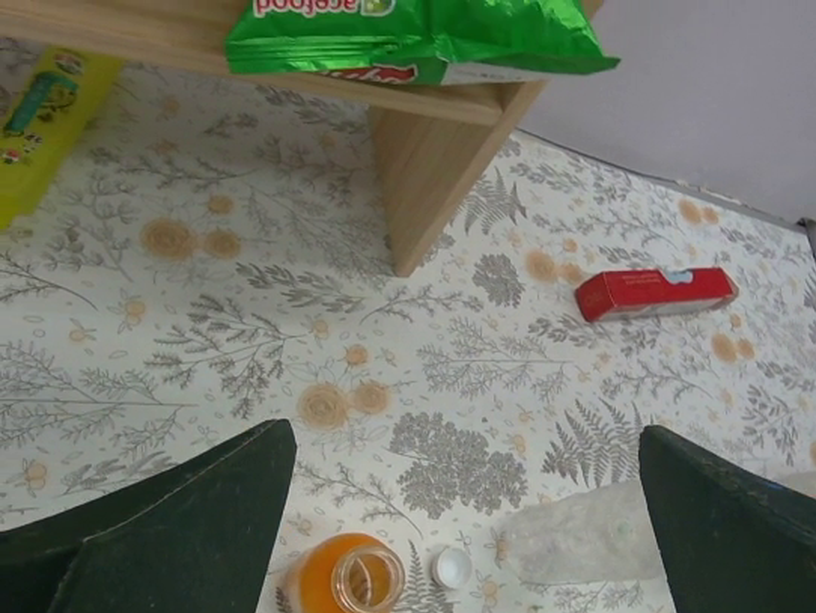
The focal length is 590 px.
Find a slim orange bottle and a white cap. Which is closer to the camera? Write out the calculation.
Slim orange bottle: pixel (342, 588), depth ≈ 32.5 cm
White cap: pixel (453, 565), depth ≈ 45.9 cm
Depths: 32.5 < 45.9
Closer: slim orange bottle
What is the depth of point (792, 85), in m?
0.690
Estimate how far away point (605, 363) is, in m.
0.624
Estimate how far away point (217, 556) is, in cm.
10.8
